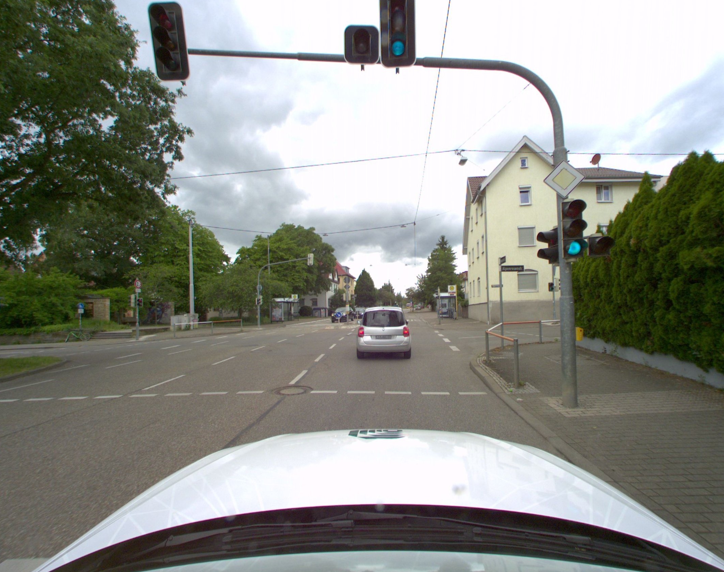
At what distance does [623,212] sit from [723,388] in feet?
13.2

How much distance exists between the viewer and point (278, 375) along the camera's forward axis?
766cm

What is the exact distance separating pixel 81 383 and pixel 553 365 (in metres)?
11.2

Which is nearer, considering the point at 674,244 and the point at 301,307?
the point at 674,244

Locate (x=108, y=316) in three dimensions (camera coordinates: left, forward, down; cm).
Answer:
(2344, 3102, 288)

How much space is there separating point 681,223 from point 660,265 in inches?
32.2

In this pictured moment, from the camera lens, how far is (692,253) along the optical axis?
459 cm

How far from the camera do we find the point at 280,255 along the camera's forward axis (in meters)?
45.7

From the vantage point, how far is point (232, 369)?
29.1ft

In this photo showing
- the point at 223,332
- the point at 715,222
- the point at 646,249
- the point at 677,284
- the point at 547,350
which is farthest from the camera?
the point at 223,332

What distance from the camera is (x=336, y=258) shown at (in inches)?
2322

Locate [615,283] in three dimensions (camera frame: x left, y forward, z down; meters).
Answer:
(-5.68, 7.22, -0.05)

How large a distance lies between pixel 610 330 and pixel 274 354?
9.95 m

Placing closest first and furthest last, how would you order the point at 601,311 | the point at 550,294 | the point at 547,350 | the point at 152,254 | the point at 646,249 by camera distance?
the point at 646,249 → the point at 601,311 → the point at 547,350 → the point at 550,294 → the point at 152,254

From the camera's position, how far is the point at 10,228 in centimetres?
1056

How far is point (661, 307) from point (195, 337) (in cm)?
2561

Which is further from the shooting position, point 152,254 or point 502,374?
point 152,254

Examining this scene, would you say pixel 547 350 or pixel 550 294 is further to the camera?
pixel 550 294

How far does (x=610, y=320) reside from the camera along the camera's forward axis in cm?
775

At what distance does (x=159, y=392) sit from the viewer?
21.7ft

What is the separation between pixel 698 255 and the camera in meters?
4.51

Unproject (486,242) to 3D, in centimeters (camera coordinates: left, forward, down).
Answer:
(-916, 2427, -316)

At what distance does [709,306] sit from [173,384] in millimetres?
9700
